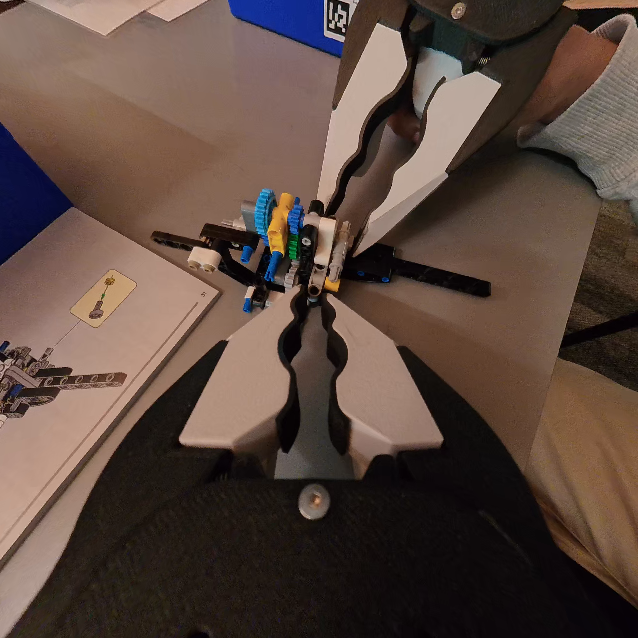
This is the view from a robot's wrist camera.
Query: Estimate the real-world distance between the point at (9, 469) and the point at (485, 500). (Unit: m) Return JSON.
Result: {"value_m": 0.207}
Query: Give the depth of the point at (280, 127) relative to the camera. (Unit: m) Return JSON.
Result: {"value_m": 0.233}
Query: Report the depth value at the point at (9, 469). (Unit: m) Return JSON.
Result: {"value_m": 0.133}
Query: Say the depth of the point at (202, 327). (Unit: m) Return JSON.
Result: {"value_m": 0.167}
